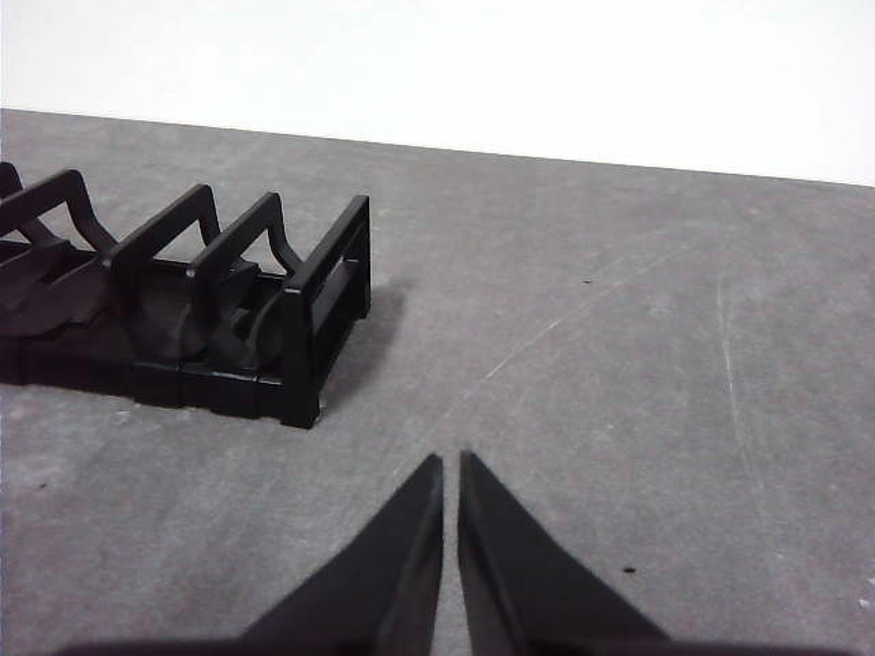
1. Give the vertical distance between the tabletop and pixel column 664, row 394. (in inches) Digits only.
0.0
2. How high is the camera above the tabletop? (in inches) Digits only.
8.4
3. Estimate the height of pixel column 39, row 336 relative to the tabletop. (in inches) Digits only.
0.7
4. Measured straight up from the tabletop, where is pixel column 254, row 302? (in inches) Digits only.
0.8
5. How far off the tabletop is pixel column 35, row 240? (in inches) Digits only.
0.9
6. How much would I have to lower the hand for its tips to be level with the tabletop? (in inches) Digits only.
4.7
